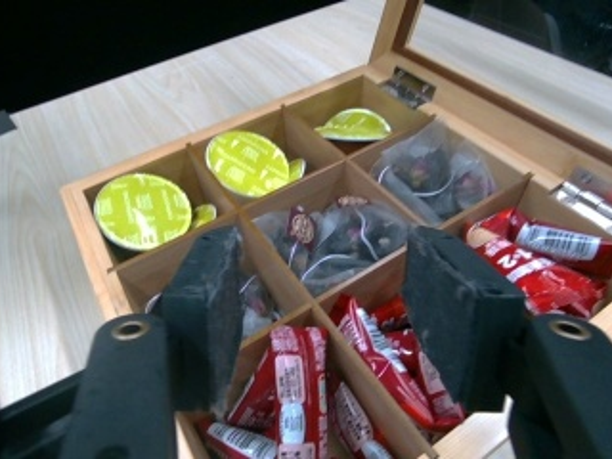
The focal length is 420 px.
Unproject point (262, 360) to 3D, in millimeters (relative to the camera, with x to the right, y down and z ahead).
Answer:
(-18, 54, 170)

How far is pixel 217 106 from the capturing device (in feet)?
1.377

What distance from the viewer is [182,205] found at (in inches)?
9.61

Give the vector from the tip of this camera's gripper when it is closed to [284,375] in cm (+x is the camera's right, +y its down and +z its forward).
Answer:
(-1.1, 4.7, 3.9)

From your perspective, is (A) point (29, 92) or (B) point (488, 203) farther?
(A) point (29, 92)

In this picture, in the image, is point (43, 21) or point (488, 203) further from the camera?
point (43, 21)

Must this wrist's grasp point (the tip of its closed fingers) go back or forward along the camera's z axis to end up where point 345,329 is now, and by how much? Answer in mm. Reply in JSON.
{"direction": "forward", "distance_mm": 65}

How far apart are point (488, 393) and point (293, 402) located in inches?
3.46

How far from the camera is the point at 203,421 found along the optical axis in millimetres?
183

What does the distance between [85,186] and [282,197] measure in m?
0.116

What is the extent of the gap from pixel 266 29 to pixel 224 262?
1.722 feet

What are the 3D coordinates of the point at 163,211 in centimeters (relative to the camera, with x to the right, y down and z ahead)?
(-8.2, -1.0, 23.7)

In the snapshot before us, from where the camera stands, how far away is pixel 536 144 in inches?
9.03

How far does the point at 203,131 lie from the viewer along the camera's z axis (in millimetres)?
265

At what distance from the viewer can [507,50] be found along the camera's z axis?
1.536 ft

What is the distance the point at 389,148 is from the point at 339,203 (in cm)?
4.5

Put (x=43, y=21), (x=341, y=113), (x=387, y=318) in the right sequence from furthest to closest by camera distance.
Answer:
(x=43, y=21), (x=341, y=113), (x=387, y=318)

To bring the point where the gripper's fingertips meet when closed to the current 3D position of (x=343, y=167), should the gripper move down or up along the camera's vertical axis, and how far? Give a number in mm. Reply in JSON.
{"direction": "up", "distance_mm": 42}

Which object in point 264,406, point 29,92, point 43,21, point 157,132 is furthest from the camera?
point 29,92

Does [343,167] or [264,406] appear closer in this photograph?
[264,406]

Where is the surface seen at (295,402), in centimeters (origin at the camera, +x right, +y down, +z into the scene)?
(-0.4, 6.2, 14.8)

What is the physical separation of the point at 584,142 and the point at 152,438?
0.784 ft

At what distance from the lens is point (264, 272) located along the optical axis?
0.703ft

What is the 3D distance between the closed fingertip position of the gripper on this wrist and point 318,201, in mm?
131

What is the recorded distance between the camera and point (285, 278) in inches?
7.50

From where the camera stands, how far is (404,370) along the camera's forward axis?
16.4cm

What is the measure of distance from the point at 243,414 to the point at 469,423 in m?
0.094
